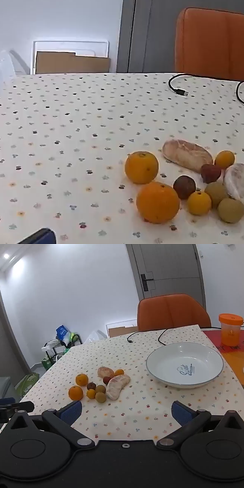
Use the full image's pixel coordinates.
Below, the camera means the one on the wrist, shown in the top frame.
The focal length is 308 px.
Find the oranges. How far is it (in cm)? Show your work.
Location: (158, 202)
Edges: (136, 196), (178, 210)
Apparent size = √((178 - 136)² + (210 - 196)²) = 44 px
Actual size ≈ 4.3 cm
Depth = focal length · actual size / apparent size = 308 · 4.3 / 44 = 30.1 cm
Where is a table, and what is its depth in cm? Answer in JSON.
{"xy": [63, 139], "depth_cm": 41.5}
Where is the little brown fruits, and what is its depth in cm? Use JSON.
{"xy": [231, 210], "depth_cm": 31.2}
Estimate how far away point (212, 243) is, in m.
0.290
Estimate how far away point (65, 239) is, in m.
0.271
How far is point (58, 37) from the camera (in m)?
1.677
